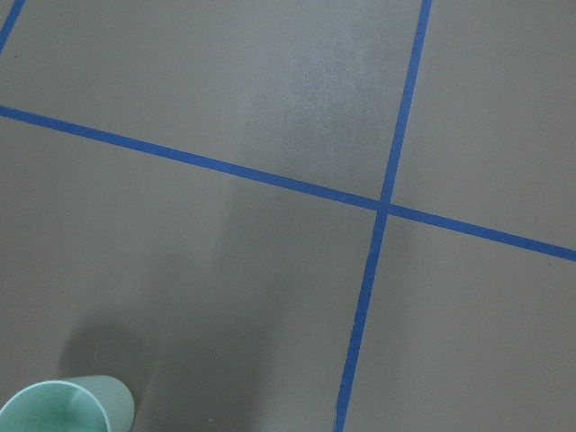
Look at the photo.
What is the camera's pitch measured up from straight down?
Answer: Approximately 12 deg
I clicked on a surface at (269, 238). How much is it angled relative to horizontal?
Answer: Approximately 0 deg
